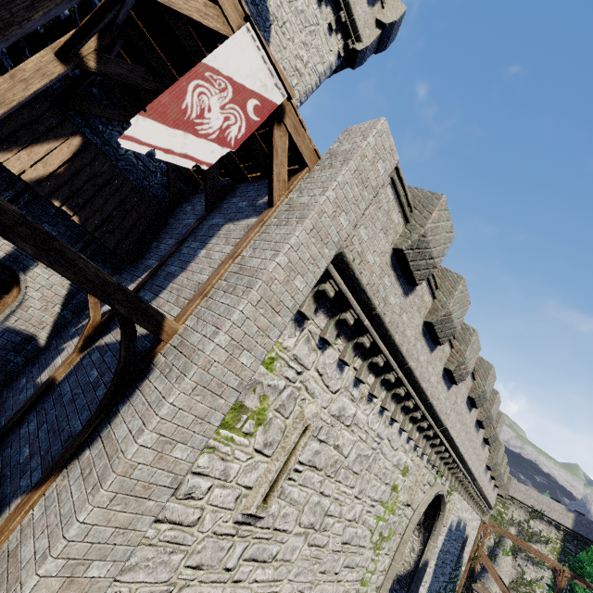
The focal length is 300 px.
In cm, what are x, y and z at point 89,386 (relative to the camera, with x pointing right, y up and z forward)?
(-360, -157, 516)

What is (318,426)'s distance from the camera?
692 cm

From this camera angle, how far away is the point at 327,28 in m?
12.5

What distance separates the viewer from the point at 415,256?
6.82m

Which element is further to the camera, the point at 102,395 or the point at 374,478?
the point at 374,478

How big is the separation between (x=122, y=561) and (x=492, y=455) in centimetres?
2267

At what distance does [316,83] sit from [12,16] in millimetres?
12206

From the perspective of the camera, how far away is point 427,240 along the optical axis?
6754 mm

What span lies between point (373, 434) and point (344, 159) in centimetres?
762

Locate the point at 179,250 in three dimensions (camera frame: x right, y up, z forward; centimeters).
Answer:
(-279, 109, 705)

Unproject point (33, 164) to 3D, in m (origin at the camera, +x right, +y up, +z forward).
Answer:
(-6.34, 3.19, 7.16)

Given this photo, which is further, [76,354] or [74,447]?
[76,354]

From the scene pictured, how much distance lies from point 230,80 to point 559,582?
40940mm

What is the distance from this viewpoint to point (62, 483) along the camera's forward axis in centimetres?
389

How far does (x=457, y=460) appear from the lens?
14312 millimetres

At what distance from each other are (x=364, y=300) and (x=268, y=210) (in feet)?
9.07

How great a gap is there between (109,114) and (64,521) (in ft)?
29.8

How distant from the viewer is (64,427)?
187 inches

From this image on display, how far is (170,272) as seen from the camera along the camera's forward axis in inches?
254

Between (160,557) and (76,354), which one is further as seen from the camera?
(76,354)

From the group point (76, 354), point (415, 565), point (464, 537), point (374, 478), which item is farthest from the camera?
point (464, 537)

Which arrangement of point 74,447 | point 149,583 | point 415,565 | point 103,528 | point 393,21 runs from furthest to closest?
point 415,565 → point 393,21 → point 149,583 → point 74,447 → point 103,528

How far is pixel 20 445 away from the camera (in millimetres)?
5145
